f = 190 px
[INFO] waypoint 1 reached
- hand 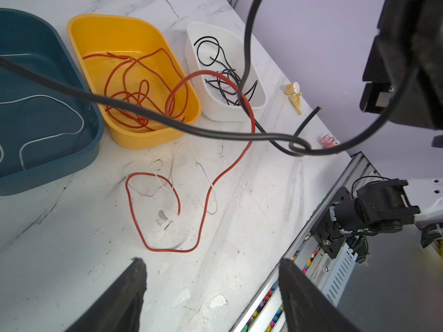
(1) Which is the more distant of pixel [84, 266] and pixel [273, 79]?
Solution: Pixel [273, 79].
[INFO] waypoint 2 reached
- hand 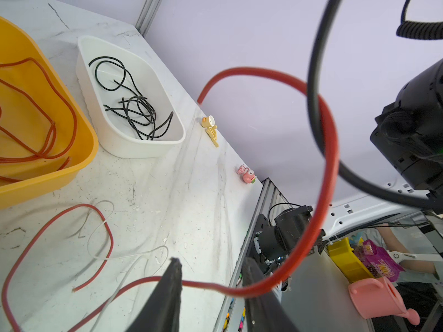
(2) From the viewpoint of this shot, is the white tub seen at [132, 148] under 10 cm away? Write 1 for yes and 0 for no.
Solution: 0
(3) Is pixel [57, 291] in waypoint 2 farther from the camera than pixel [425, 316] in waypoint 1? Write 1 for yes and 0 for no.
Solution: 0
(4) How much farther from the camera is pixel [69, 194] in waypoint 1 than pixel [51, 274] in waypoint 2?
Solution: 6.1 cm.
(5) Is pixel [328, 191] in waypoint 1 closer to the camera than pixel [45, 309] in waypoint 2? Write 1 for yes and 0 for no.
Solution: 0
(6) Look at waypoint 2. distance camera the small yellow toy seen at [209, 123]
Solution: Approx. 58.2 cm.
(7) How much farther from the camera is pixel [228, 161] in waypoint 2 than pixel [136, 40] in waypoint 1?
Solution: 21.4 cm.
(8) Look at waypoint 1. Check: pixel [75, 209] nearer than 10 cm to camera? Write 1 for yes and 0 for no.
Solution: 0
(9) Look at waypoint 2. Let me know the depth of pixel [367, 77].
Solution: Approx. 52.8 cm.
